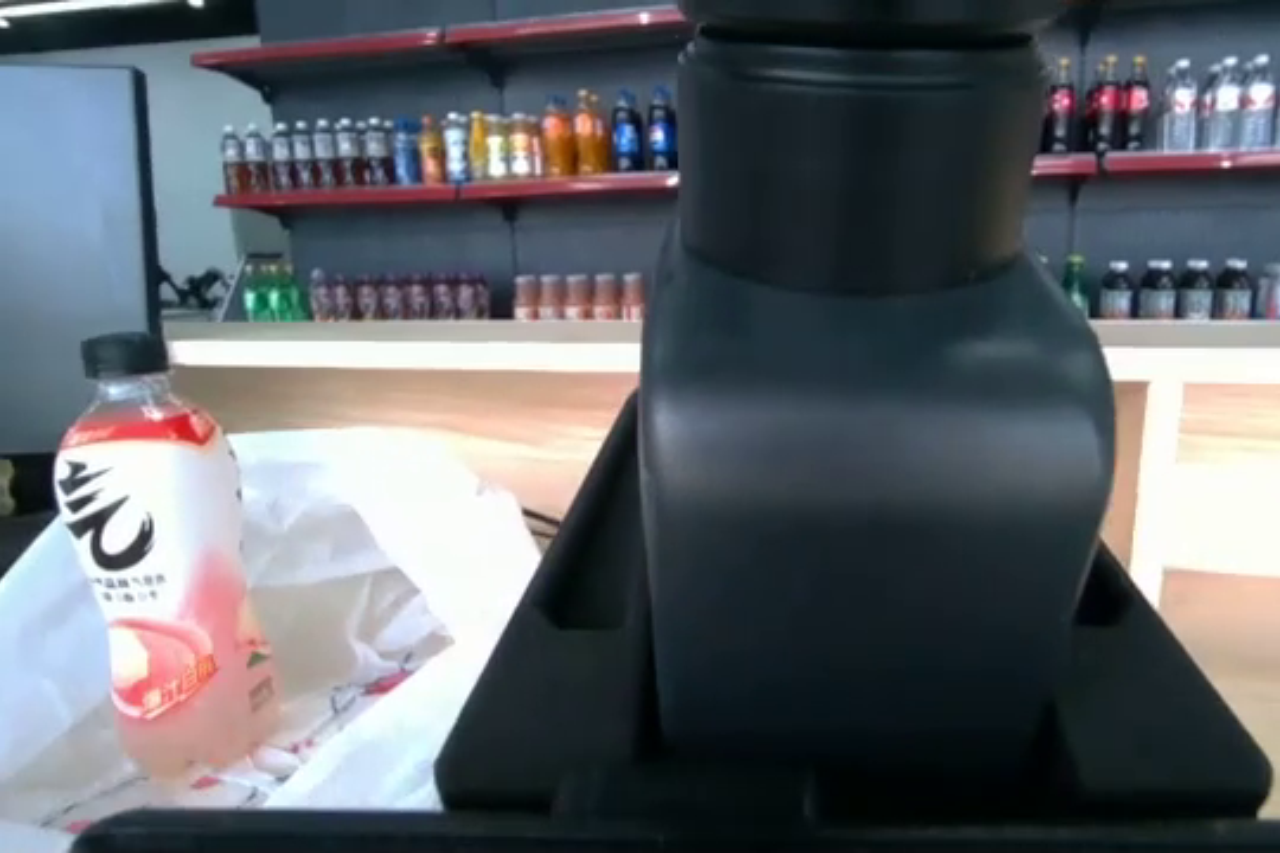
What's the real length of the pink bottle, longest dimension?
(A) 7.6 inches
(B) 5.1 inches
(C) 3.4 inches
(A) 7.6 inches
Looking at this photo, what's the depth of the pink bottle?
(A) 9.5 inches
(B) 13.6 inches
(B) 13.6 inches
